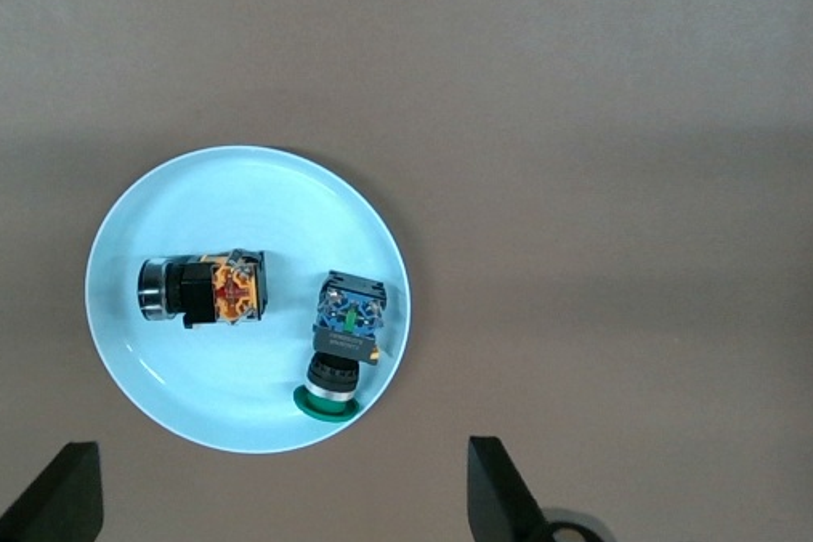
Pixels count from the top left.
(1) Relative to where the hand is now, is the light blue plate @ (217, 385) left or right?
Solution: left
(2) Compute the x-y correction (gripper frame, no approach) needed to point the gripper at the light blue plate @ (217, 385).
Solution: left by 58 mm and down by 61 mm
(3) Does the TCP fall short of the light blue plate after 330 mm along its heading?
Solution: nope
